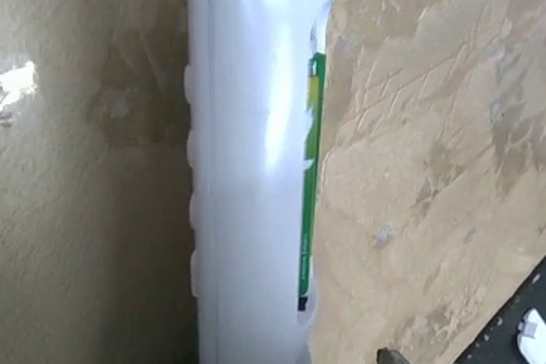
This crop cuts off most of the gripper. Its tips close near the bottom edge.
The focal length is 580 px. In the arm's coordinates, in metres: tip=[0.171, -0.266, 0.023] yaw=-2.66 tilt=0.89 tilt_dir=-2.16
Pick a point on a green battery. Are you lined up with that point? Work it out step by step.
Green battery: at (317, 66)
Spot straight below the gripper: (251, 328)
Offset right in the picture ≈ -0.016 m, ignoring height (the point only appears right of the landing spot because of the viewpoint)
Offset up in the picture ≈ 0.074 m
Picture right, in the arm's axes = (cos(yaw), sin(yaw)) = (cos(-2.66), sin(-2.66)) = (-0.886, -0.463)
Picture up, in the arm's axes = (-sin(yaw), cos(yaw)) = (0.463, -0.886)
Move = offset right × picture right + offset up × picture up = -0.016 × (-0.886, -0.463) + 0.074 × (0.463, -0.886) = (0.048, -0.058) m
Goal = tip + move = (0.171, -0.266) + (0.048, -0.058) = (0.219, -0.324) m
Length of the move = √(0.048² + (-0.058)²) = 0.075 m
Lined up (within 0.02 m)? 0.075 ≥ 0.02, so no
